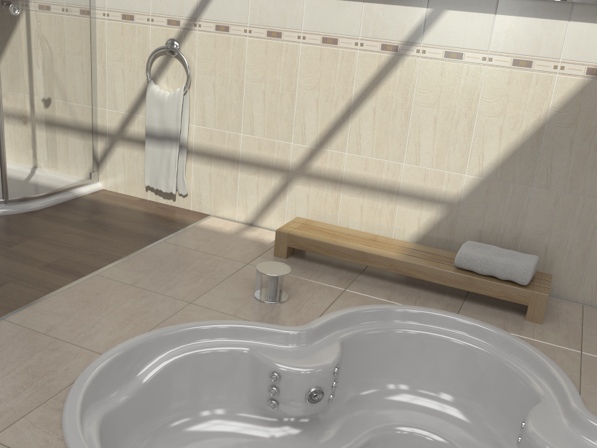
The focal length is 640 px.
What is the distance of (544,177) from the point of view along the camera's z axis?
2.89m

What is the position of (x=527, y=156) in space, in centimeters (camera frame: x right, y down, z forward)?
(104, -31, 289)

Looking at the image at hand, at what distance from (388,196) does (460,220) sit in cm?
37

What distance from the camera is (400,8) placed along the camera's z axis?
2.95 meters

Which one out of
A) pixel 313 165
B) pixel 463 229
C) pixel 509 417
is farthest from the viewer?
pixel 313 165

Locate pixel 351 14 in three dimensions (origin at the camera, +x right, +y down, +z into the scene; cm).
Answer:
(25, -100, 304)

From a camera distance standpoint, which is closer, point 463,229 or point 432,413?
point 432,413

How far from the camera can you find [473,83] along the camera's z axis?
290cm

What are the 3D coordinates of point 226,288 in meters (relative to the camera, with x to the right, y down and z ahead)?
(-0.31, 0.28, 2.77)

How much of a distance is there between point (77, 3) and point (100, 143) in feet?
2.68

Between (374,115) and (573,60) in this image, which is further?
(374,115)

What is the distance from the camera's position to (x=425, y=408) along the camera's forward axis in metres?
2.71

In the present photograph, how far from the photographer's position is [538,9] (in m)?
2.72

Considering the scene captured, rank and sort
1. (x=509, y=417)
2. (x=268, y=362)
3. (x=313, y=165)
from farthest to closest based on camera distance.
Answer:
(x=313, y=165)
(x=509, y=417)
(x=268, y=362)

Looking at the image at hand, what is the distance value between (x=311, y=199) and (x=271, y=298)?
2.78ft

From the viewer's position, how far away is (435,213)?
10.3 feet

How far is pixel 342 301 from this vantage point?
276 centimetres

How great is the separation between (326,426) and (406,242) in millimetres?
1030

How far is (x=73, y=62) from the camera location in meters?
3.55

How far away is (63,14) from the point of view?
134 inches

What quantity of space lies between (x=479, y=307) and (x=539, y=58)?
111 cm

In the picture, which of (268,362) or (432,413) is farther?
(432,413)

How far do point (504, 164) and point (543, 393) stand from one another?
3.58 ft
